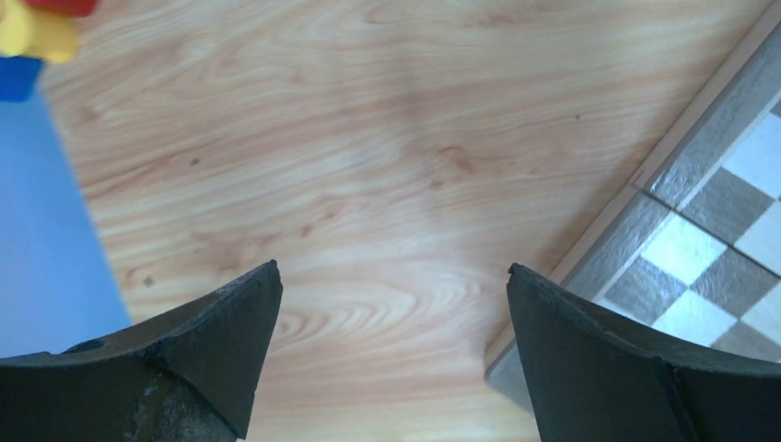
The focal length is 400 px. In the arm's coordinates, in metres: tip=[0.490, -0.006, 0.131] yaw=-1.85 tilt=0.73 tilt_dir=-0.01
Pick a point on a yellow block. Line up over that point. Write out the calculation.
Yellow block: at (39, 36)
Going straight down, the gripper lands at: (433, 221)
Gap right in the picture ≈ -0.254 m
Gap up in the picture ≈ 0.113 m
Picture right, in the arm's axes = (cos(yaw), sin(yaw)) = (cos(-1.85), sin(-1.85)) = (-0.276, -0.961)
Picture up, in the arm's axes = (-sin(yaw), cos(yaw)) = (0.961, -0.276)
Move = gap right × picture right + gap up × picture up = -0.254 × (-0.276, -0.961) + 0.113 × (0.961, -0.276) = (0.179, 0.213) m
Goal = tip + move = (0.490, -0.006) + (0.179, 0.213) = (0.669, 0.207) m
Distance to move = √(0.179² + 0.213²) = 0.278 m
Lined up before the move (within 0.02 m)? 0.278 ≥ 0.02, so no
